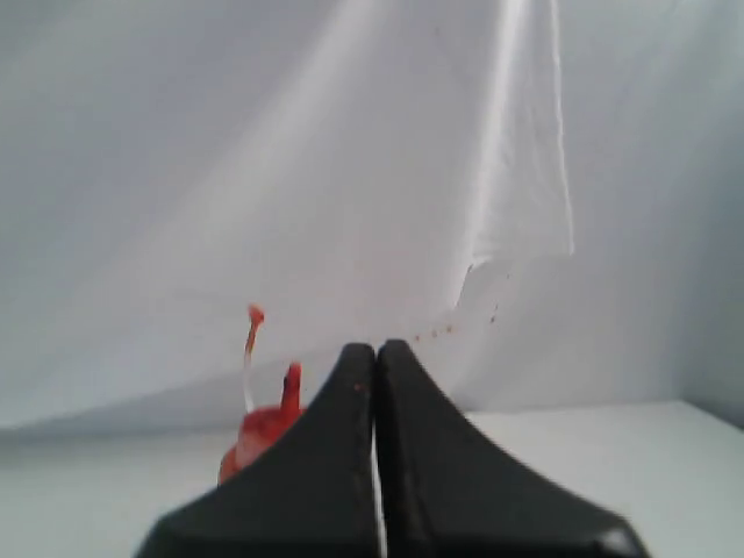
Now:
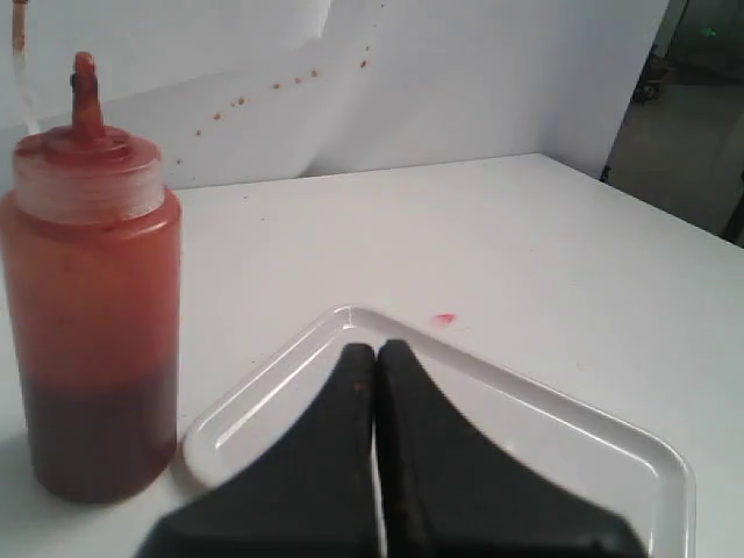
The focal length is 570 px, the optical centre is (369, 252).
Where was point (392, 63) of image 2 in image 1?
[519, 318]
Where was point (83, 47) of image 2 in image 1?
[274, 317]
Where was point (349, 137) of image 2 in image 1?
[480, 382]
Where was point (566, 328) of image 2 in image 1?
out of view
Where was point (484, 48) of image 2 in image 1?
[607, 304]
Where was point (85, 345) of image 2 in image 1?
out of view
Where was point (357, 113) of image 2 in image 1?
[487, 361]
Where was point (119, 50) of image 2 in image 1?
[299, 318]
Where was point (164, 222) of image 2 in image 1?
hidden
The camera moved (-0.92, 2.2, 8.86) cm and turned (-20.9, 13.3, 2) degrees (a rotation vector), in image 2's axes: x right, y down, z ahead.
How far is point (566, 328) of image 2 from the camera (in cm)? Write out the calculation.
In image 1: out of view, so can't triangulate
Depth by eye: about 48.6 cm
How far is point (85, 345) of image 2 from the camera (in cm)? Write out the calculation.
In image 1: out of view, so can't triangulate
Depth by eye: about 23.3 cm
